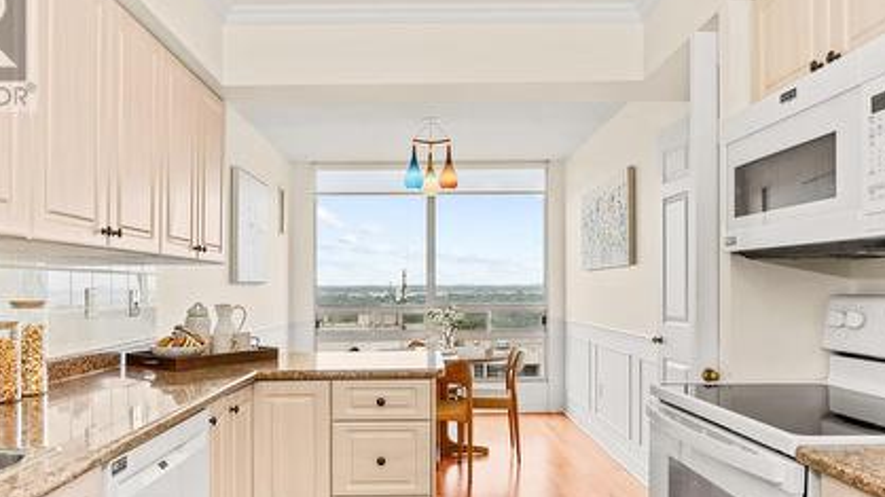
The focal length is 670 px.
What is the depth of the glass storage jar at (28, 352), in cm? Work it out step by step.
Endpoints: (28, 297), (30, 396)
True size ≈ 31.9 cm
Size in pixels = √((30 - 28)² + (396 - 297)²) = 99 px
Distance = focal length × true size / size in pixels = 670 × 31.9 / 99 = 215.9 cm
